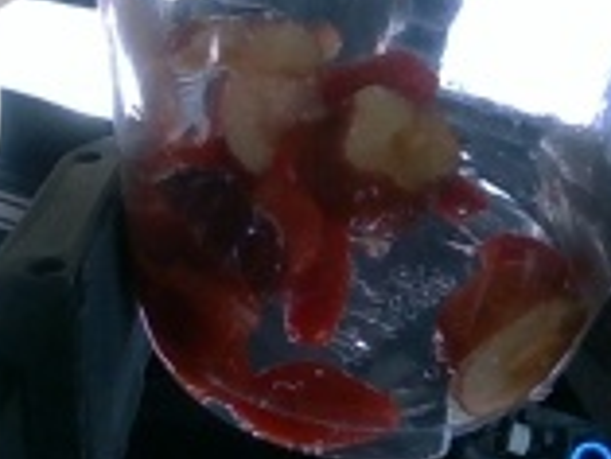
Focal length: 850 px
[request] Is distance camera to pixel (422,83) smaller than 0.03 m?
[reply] Nope.
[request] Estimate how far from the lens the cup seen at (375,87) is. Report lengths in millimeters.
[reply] Roughly 65 mm from the viewpoint.
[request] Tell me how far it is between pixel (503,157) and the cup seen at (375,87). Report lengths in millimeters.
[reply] Just about 13 mm.
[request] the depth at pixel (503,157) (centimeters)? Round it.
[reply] I'd say 7 cm.
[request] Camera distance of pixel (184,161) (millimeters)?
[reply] Estimated at 73 mm.
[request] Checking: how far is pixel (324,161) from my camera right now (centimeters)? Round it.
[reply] Looks like 7 cm.
